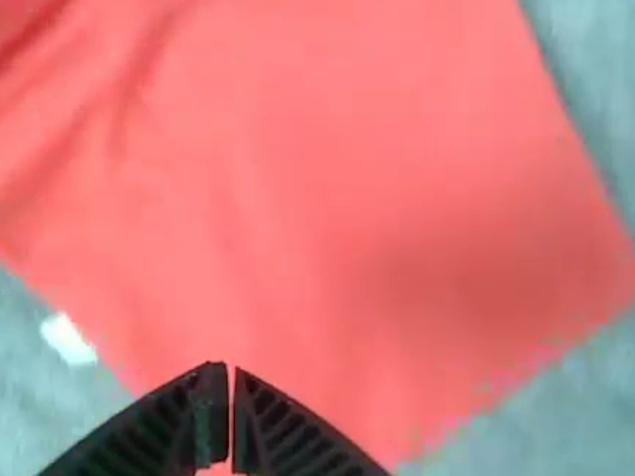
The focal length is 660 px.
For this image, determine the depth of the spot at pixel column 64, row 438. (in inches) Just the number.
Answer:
8.5
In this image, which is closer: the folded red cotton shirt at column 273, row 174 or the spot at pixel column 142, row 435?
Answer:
spot at pixel column 142, row 435
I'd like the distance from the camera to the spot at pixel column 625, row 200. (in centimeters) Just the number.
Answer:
20.6
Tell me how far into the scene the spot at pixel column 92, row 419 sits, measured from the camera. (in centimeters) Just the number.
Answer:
21.4
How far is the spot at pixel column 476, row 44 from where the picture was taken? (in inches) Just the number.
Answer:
7.4
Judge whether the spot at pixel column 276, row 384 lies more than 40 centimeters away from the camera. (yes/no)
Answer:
no
